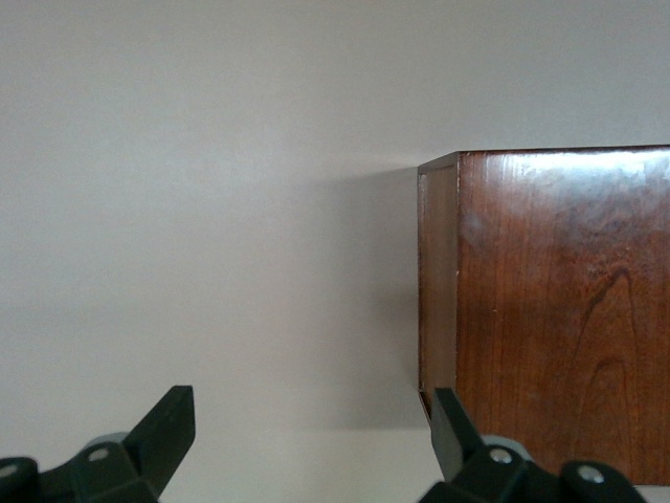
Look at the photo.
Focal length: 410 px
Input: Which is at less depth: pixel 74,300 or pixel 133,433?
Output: Pixel 133,433, I think.
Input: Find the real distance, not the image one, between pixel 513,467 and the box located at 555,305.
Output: About 33.5 cm apart.
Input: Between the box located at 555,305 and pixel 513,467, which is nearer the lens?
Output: Pixel 513,467 is closest.
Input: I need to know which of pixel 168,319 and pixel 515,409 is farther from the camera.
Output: Pixel 168,319, I'd say.
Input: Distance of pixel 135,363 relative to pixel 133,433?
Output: Best guess: 58.6 cm.
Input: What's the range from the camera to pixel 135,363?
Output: Approximately 63.2 cm.
